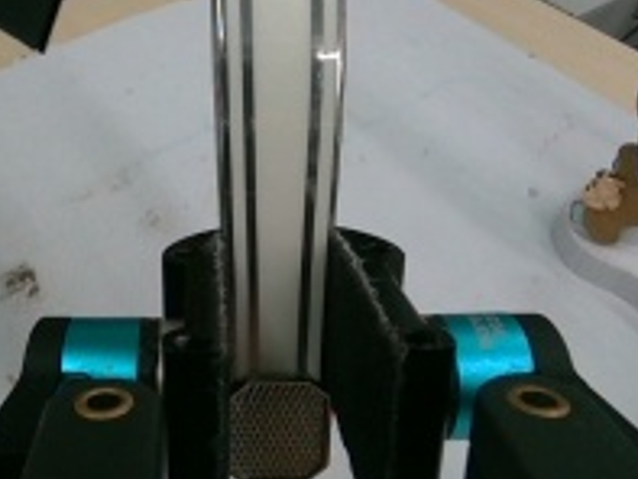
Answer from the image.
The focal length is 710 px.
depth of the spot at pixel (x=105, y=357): 0.078 meters
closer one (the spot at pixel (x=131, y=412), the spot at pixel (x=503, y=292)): the spot at pixel (x=131, y=412)
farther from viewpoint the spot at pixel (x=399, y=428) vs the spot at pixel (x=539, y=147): the spot at pixel (x=539, y=147)
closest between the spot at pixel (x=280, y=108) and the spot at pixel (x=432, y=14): the spot at pixel (x=280, y=108)
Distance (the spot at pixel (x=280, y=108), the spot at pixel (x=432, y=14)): 0.433 meters
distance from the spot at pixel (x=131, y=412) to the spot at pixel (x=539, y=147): 0.377 meters
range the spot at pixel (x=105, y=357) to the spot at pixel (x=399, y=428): 0.034 meters
